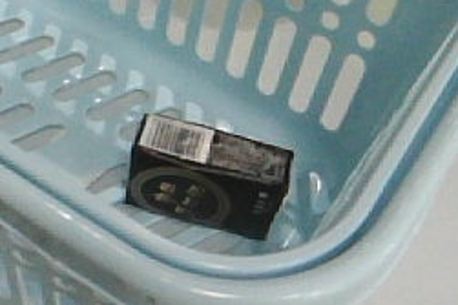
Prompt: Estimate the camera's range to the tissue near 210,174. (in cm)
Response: About 40.5 cm

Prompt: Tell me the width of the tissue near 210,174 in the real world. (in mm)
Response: About 72 mm

